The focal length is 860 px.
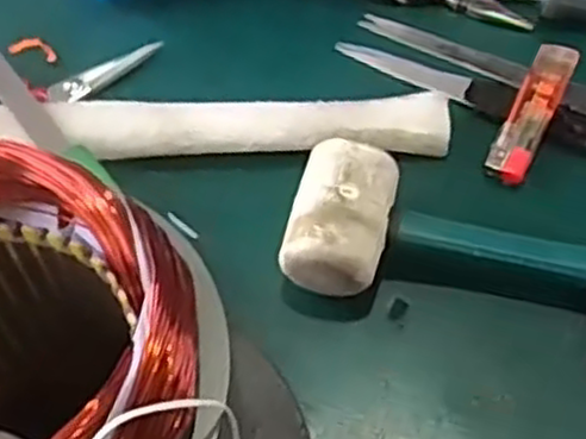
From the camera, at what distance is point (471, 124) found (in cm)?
48.3

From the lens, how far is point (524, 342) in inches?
15.79

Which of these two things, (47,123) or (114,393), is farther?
(47,123)

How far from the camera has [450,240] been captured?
421 millimetres

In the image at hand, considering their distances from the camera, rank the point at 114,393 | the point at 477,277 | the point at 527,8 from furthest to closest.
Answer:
the point at 527,8, the point at 477,277, the point at 114,393

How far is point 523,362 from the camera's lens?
398mm

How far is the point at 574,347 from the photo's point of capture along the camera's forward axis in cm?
39.9

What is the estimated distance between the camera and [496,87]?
0.498 m

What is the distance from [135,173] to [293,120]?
93 mm

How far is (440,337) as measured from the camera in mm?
414

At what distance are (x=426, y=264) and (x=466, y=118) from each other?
8.9 cm

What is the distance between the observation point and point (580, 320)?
15.98 inches

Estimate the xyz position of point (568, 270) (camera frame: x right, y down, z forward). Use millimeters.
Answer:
(131, 24, 407)

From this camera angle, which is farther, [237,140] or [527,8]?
[527,8]

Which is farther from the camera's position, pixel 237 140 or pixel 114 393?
pixel 237 140

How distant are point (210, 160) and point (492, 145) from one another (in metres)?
0.154

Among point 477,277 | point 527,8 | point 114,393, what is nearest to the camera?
point 114,393

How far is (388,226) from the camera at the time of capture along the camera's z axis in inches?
16.49

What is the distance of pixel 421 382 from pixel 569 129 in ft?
0.548

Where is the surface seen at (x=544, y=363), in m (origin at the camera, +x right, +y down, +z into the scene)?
(0.117, 0.067, 0.397)

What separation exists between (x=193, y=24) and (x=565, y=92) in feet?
0.755

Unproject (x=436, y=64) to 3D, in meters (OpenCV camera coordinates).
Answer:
(0.086, -0.092, 0.519)

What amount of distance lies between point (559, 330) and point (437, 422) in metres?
0.072
